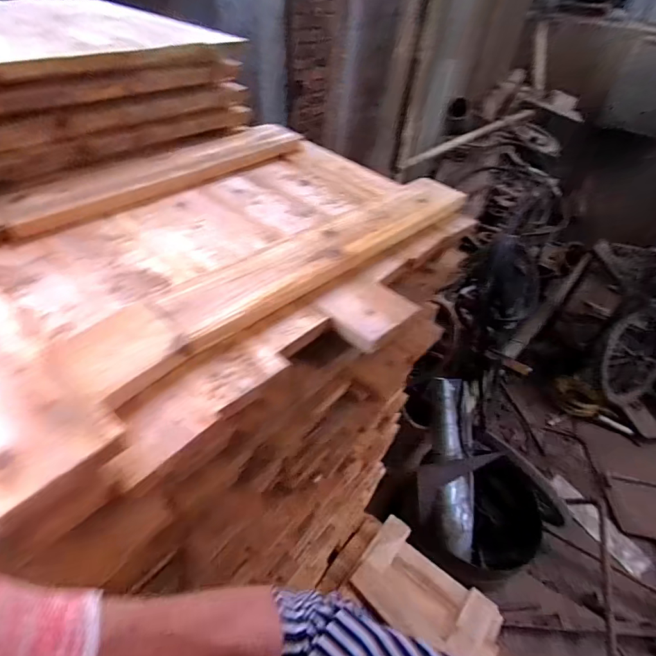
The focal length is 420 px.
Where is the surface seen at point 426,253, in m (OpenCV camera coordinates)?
(0.133, -0.101, 0.566)

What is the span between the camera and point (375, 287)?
481mm

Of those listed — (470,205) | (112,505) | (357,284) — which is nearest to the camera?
(112,505)

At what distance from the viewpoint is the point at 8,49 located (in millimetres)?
587

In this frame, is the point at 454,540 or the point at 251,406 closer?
the point at 251,406

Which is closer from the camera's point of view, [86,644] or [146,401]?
[86,644]

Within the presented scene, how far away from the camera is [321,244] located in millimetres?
503

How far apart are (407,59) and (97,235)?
1.490 metres

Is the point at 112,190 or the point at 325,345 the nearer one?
the point at 325,345

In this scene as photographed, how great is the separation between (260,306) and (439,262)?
354mm

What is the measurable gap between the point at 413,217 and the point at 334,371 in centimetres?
25.1

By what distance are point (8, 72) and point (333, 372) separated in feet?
1.756

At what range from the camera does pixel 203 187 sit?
24.39 inches

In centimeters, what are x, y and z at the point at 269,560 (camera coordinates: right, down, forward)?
(-9.0, 36.2, 65.2)

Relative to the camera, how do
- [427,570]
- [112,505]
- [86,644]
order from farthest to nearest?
1. [427,570]
2. [112,505]
3. [86,644]

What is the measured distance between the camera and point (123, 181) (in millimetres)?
578

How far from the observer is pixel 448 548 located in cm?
187.3

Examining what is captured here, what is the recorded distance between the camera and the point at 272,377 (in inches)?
14.90

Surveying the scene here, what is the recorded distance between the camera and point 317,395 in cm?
47.6

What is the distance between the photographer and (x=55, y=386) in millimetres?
304

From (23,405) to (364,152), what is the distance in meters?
1.007

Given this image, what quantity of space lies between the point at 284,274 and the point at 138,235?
0.650ft

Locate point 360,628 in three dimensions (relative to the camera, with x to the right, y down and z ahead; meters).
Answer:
(0.019, 0.177, 0.246)
